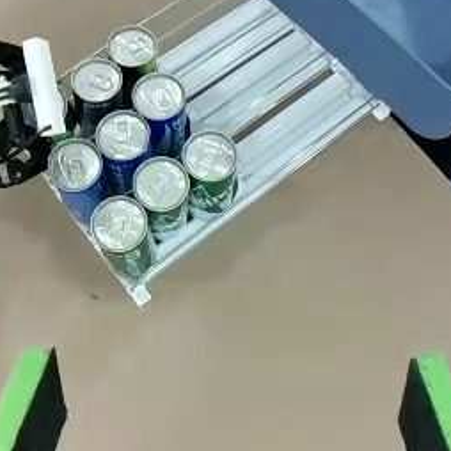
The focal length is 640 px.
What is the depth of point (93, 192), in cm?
60.0
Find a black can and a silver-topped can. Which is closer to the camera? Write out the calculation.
Black can: at (98, 80), depth ~ 62.5 cm
Silver-topped can: at (121, 231), depth ~ 56.2 cm
Depths: 56.2 < 62.5
Closer to the camera: silver-topped can
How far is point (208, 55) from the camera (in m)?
0.77
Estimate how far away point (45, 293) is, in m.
0.68
